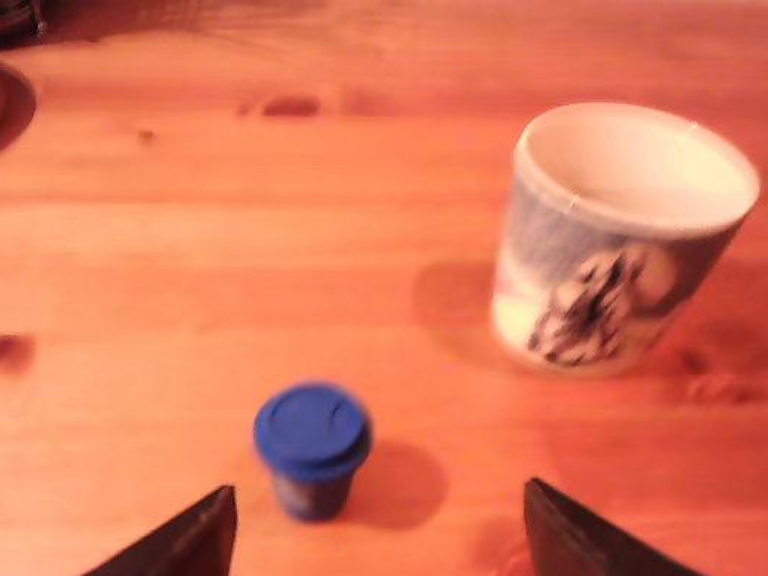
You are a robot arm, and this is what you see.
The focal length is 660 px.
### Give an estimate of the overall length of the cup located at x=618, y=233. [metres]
0.106

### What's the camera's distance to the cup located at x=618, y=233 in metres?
0.218

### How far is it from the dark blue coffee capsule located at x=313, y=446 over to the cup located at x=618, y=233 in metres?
0.124

